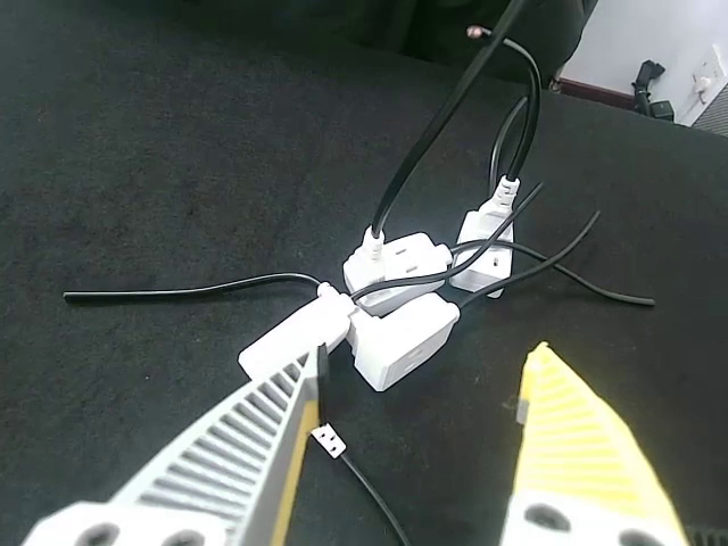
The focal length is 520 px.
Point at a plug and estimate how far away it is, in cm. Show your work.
Pixel: (390, 346)
Opposite edges: (355, 361), (442, 299)
Size in pixels = √((442 - 355)² + (361 - 299)²) = 107 px
True size ≈ 5.1 cm
Depth = focal length · true size / size in pixels = 520 · 5.1 / 107 = 24.8 cm
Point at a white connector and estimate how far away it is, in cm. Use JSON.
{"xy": [491, 267], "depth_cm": 27.3}
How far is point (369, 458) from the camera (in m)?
0.23
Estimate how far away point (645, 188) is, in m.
0.36
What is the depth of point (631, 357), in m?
0.28
